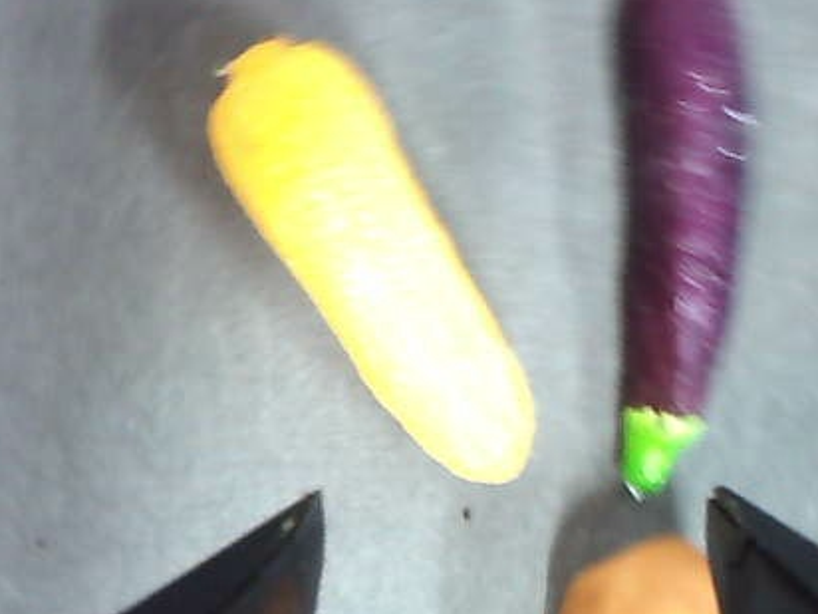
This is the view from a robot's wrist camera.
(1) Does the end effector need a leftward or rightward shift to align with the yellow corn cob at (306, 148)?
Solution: left
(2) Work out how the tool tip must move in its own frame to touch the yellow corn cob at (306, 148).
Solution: left by 0.053 m, up by 0.037 m, forward by 0.116 m
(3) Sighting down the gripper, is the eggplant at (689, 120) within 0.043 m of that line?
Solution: no
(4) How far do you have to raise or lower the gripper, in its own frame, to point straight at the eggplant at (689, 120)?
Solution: up by 0.037 m
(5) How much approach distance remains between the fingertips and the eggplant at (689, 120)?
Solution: 0.173 m
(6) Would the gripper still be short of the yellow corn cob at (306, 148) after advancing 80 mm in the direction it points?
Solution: yes
